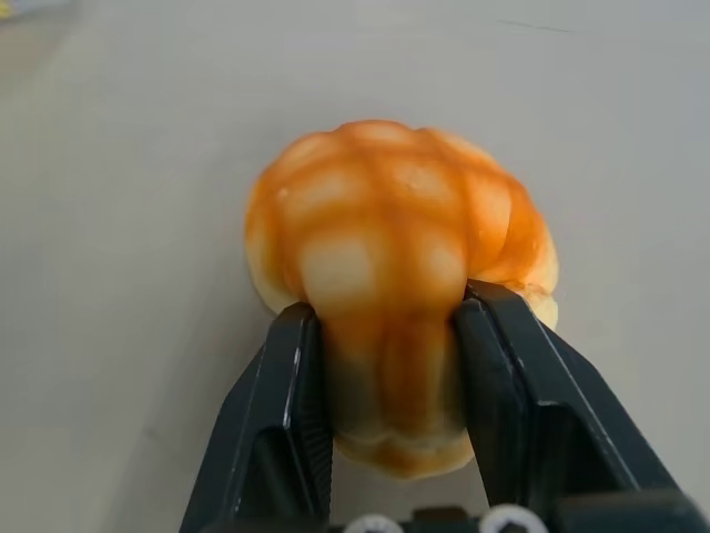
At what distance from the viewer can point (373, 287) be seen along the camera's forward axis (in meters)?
0.073

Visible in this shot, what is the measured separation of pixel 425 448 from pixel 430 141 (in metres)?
0.061

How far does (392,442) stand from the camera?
3.19 inches

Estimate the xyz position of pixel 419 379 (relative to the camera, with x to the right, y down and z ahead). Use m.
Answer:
(0.012, 0.019, 0.074)

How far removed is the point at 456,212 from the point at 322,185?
25mm

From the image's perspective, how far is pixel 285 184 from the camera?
88mm

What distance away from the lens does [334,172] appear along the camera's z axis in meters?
0.082

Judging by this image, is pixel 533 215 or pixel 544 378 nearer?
pixel 544 378

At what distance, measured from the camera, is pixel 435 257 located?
0.241 ft

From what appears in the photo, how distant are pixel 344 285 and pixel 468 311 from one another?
0.83 inches

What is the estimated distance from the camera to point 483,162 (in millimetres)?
97

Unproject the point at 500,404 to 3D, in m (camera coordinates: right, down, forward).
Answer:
(0.021, 0.020, 0.062)

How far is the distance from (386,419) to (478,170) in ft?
0.176

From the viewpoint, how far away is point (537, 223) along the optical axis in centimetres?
10.2

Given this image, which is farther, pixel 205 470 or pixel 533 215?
pixel 533 215

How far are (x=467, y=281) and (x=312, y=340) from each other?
1.25 inches

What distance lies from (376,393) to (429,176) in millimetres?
41

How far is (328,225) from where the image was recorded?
3.03 inches

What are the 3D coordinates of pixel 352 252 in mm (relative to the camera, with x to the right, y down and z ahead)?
(0, -2, 74)

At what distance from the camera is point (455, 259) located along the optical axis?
0.077m

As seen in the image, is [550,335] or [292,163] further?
[292,163]
